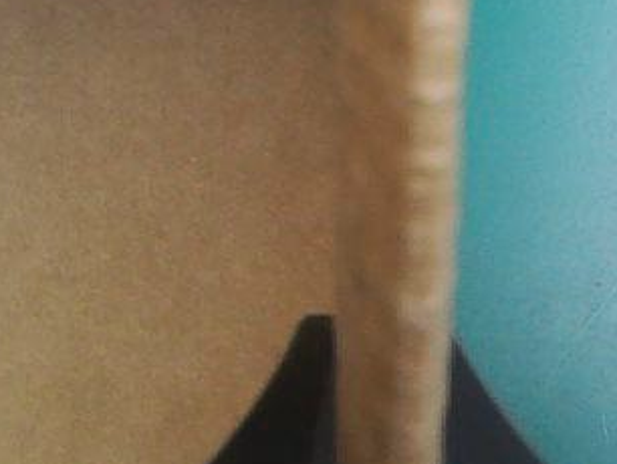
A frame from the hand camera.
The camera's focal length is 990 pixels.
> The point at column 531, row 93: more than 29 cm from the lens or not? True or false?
True.
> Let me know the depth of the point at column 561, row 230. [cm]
42.5
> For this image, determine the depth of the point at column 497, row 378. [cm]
41.5
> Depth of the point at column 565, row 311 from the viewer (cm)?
41.3
